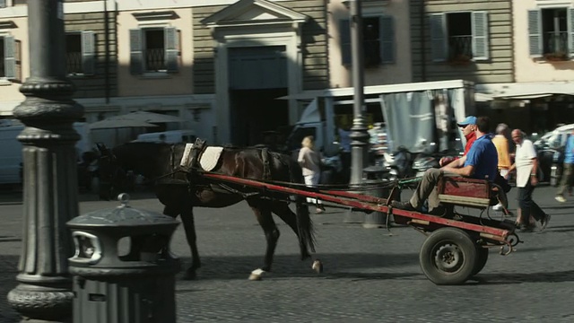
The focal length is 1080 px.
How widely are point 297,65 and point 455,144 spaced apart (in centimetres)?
957

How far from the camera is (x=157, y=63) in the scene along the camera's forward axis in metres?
39.6

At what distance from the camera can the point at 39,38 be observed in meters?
6.84

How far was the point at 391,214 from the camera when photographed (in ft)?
39.2

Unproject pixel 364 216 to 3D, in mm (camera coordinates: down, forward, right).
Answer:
(968, 19031, 1361)

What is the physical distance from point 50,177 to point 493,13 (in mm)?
31102

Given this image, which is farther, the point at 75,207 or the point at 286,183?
the point at 286,183

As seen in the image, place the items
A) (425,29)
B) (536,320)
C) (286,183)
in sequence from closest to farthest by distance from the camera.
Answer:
(536,320) < (286,183) < (425,29)

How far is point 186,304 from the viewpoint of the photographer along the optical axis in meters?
10.4

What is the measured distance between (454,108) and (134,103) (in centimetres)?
1381

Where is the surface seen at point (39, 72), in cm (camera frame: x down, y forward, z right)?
(-57, 695, -158)

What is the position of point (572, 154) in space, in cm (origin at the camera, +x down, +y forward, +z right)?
(-13, 2064, 544)

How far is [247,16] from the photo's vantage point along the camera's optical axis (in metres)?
38.5

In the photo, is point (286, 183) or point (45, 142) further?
point (286, 183)

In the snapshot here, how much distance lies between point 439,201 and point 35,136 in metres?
5.58

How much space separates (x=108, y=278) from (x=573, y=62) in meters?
32.2

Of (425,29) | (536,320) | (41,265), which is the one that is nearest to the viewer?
(41,265)

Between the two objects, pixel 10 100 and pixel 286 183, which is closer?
pixel 286 183

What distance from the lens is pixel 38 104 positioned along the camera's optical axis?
693 centimetres

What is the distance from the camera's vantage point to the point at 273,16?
3822cm

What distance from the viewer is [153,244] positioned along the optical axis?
18.2 ft

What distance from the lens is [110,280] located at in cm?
537

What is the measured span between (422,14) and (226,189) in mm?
25470
